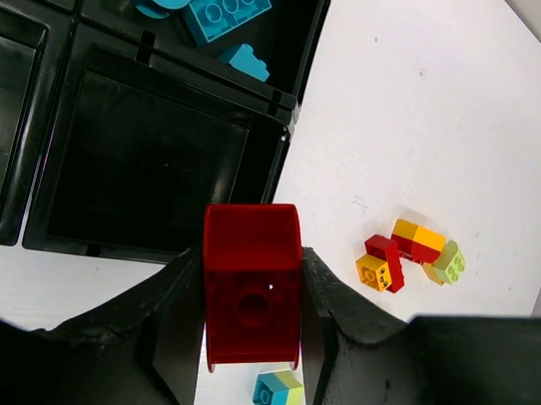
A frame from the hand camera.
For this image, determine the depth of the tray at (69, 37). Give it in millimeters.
In this image, the depth of the tray at (69, 37) is roughly 193mm.

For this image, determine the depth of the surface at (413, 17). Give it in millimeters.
In this image, the depth of the surface at (413, 17) is roughly 430mm.

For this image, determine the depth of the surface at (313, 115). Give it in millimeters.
In this image, the depth of the surface at (313, 115) is roughly 382mm.

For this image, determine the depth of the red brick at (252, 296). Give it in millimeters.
In this image, the depth of the red brick at (252, 296) is roughly 134mm.

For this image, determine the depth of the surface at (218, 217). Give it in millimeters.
In this image, the depth of the surface at (218, 217) is roughly 144mm.

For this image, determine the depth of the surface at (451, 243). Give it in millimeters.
In this image, the depth of the surface at (451, 243) is roughly 511mm.

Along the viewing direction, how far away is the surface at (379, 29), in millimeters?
The z-distance from the camera to the surface at (379, 29) is 407mm.

